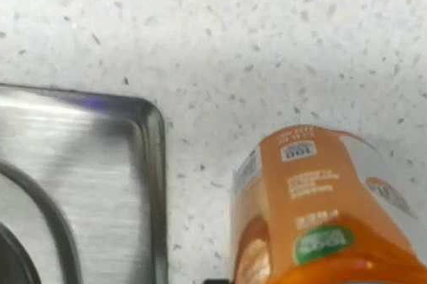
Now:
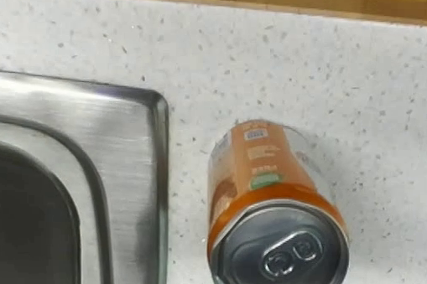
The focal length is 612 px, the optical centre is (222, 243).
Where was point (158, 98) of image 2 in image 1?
[148, 109]
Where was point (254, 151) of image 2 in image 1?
[299, 182]
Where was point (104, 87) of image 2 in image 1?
[68, 96]
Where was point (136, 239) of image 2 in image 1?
out of view
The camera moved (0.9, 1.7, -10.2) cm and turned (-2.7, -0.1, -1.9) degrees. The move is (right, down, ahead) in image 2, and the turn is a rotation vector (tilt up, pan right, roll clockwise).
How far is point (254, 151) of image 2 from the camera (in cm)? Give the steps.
Same point in image 1: (299, 182)
Lens distortion: small
Without the rotation = (299, 182) rotated by (2.7, 0.1, 1.9) degrees = (303, 155)
Parallax in x = 303 - 254 = 49 px
Pixels from centre = 303 - 222 = 81 px
Depth = (focal length × move right - pixels from centre × move ahead) / parallax = (612 × 0.9 - 81 × (-10.2)) / 49 = (550.8 - (-826.2)) / 49 = 1377 / 49 = 28.1 cm
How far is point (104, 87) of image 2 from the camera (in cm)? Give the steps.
Same point in image 1: (68, 96)
Lens distortion: small
Without the rotation = (68, 96) rotated by (2.7, 0.1, 1.9) degrees = (73, 60)
Parallax in x = 73 - 104 = -31 px
Pixels from centre = 73 - 222 = -149 px
Depth = (focal length × move right - pixels from centre × move ahead) / parallax = (612 × 0.9 - (-149) × (-10.2)) / (-31) = (550.8 - 1519.8) / (-31) = -969 / (-31) = 31.3 cm
